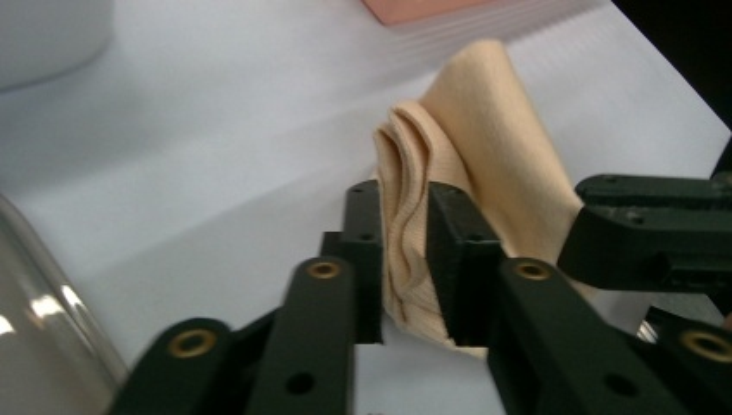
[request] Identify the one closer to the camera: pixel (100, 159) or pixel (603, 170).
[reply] pixel (100, 159)
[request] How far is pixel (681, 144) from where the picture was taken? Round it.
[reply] around 28 centimetres
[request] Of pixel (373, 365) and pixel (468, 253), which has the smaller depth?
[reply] pixel (468, 253)
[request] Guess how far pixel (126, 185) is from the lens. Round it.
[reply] around 11 centimetres
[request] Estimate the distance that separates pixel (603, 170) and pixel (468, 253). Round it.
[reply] around 19 centimetres
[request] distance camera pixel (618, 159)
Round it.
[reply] around 23 centimetres
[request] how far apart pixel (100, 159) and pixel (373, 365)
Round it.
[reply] around 10 centimetres
